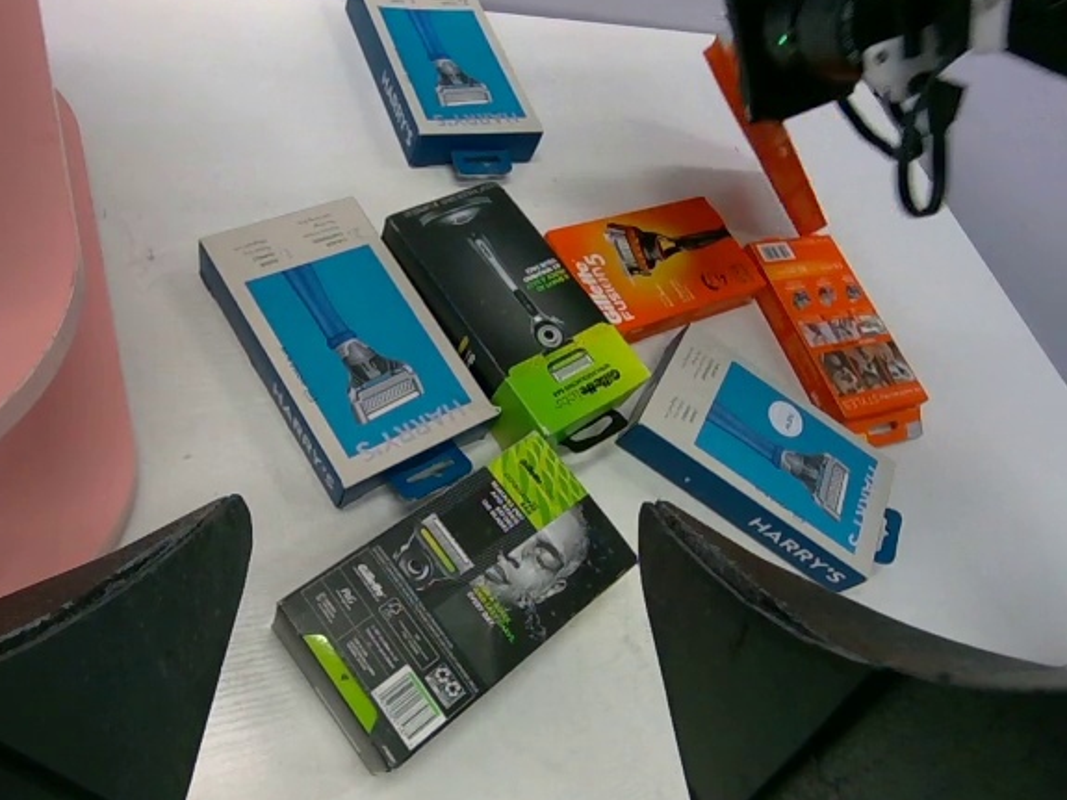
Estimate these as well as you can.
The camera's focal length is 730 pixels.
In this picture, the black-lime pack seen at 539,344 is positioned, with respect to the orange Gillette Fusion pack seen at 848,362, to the left.
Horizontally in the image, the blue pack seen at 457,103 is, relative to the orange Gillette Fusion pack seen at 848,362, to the left.
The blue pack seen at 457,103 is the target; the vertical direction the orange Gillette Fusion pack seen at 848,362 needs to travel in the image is up.
